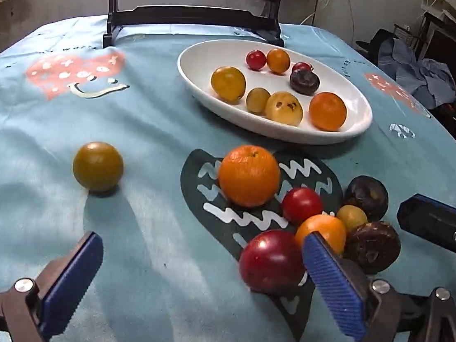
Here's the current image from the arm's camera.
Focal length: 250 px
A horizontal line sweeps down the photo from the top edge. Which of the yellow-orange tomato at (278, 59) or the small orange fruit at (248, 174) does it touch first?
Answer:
the yellow-orange tomato
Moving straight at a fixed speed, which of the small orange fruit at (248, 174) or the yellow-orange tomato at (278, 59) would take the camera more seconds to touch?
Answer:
the yellow-orange tomato
